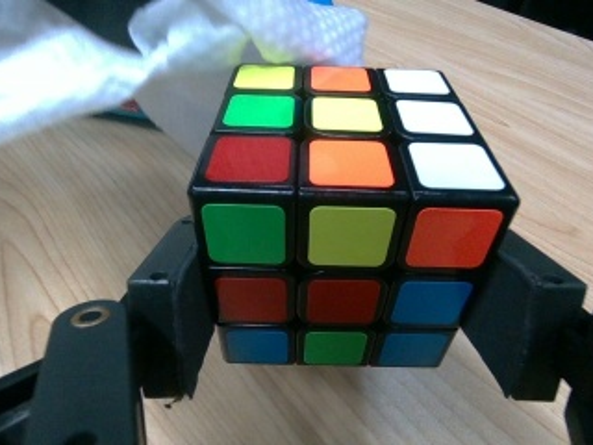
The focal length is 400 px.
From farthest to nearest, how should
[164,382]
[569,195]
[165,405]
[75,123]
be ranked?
[75,123]
[569,195]
[165,405]
[164,382]

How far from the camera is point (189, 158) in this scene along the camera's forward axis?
23.0cm

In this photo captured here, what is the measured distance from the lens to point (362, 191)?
2.73 inches

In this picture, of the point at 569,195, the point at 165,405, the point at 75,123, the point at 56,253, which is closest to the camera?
the point at 165,405

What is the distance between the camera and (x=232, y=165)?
0.073 metres

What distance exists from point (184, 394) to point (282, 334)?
1.01 inches

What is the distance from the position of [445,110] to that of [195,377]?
7.7 centimetres

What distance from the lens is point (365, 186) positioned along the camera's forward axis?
70mm

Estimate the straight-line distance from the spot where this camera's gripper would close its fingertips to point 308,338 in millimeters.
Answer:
27

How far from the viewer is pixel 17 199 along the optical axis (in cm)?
20.3

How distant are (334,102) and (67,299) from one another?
0.141m

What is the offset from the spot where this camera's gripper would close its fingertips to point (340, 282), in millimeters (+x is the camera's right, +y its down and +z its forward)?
(1, 4, -31)

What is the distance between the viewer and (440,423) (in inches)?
5.42

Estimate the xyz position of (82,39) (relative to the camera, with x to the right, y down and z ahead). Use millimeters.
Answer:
(-51, -43, 95)

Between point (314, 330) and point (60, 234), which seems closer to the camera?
point (314, 330)

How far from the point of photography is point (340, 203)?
0.229 ft

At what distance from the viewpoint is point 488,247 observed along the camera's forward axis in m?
0.076

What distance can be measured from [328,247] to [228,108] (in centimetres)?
3.7

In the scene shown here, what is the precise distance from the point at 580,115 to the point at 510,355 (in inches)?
10.79

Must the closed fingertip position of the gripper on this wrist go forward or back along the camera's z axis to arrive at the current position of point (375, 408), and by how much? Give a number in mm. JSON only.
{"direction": "forward", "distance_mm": 28}

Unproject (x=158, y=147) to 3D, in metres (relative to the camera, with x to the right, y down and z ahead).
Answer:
(-0.081, -0.044, 0.236)

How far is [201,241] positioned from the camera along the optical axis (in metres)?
0.076

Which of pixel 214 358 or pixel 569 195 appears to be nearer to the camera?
pixel 214 358

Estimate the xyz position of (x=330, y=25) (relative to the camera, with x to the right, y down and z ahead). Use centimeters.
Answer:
(0.9, -5.0, 10.1)

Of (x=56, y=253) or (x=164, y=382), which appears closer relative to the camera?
(x=164, y=382)

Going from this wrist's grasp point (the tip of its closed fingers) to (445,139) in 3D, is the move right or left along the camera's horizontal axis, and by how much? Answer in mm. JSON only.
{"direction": "right", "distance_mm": 22}
